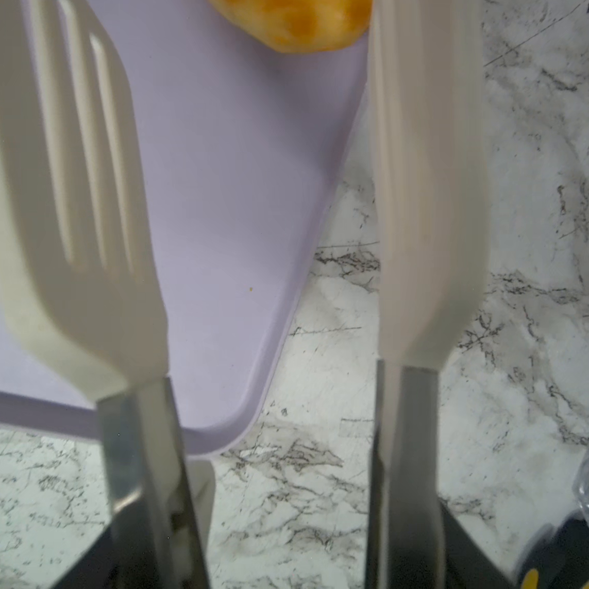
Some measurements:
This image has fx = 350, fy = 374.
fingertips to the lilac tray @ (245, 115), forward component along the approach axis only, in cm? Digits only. 12.7
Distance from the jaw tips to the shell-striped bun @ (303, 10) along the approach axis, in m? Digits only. 0.123
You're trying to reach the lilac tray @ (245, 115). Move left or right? left
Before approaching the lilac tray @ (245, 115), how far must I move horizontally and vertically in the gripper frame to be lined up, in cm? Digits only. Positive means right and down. -2.4, -7.5
